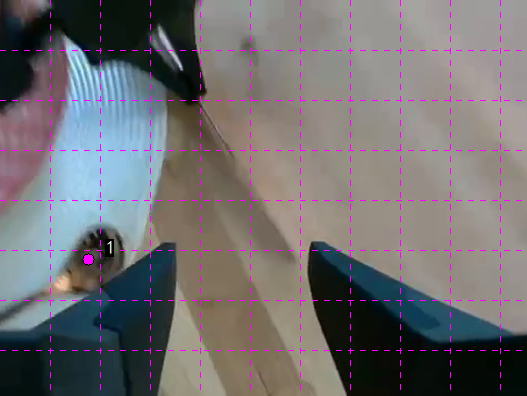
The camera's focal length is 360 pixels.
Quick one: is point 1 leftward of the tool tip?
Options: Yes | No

Yes

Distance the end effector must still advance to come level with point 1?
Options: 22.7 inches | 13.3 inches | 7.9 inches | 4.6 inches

4.6 inches

